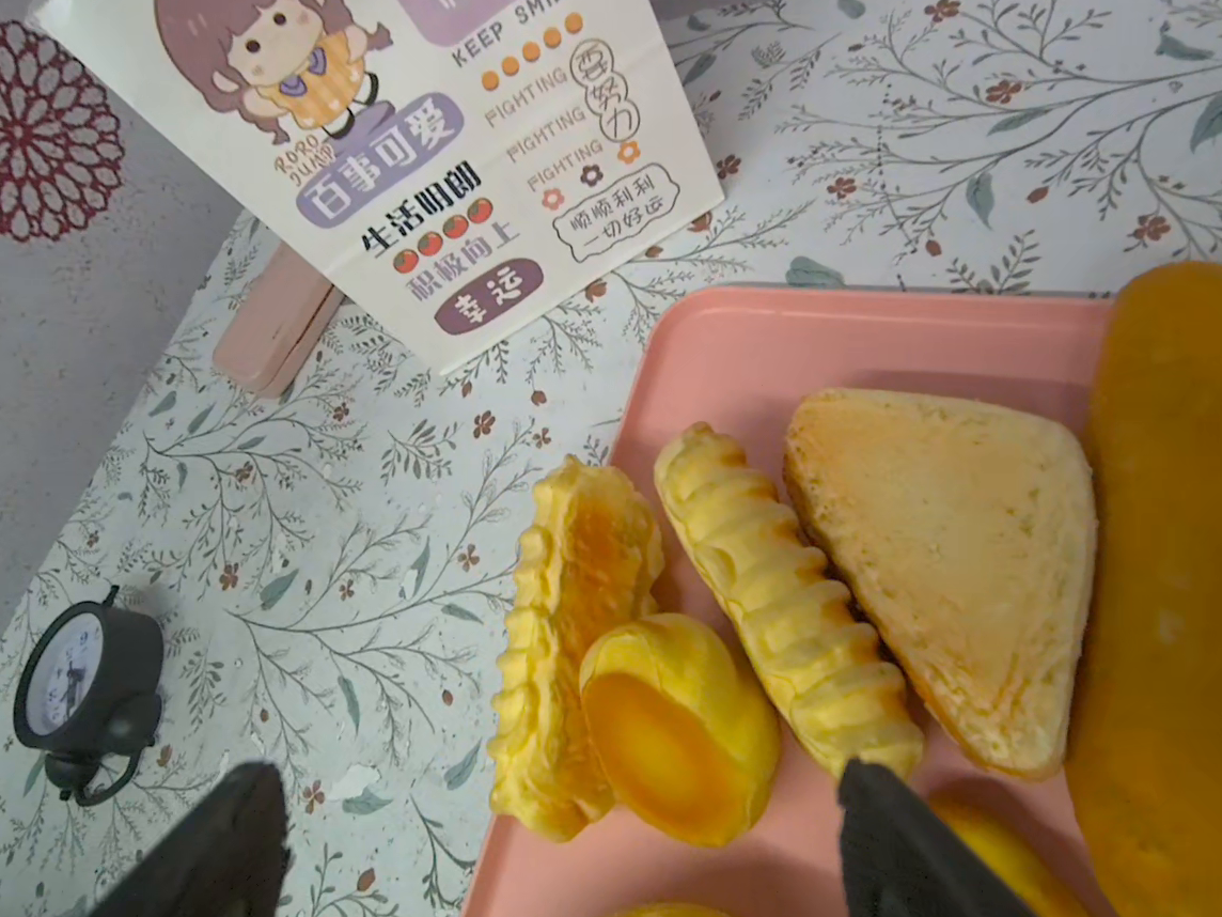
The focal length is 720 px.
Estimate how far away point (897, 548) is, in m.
0.26
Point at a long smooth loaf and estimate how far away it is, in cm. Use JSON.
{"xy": [1209, 604], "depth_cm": 20.6}
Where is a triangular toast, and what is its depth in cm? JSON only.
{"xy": [942, 561], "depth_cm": 25.0}
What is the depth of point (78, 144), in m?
0.65
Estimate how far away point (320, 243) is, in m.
0.37
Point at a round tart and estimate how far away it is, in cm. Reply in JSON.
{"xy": [678, 727], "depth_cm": 24.7}
